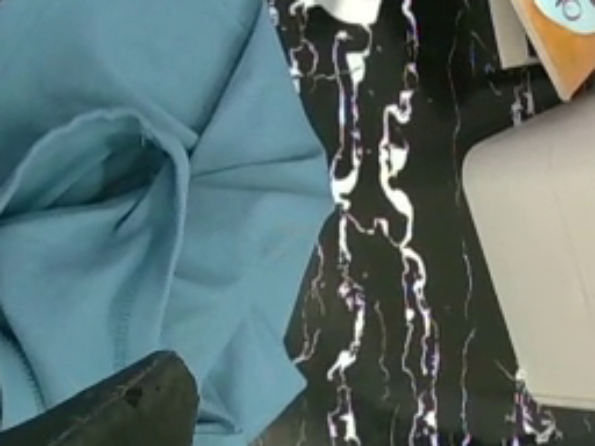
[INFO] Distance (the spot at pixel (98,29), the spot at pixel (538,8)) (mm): 269
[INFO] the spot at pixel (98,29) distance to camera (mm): 454
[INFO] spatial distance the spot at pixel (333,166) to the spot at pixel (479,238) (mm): 128
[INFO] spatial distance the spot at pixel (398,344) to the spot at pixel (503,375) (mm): 99
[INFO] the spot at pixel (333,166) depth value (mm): 538
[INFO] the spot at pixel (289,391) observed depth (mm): 490
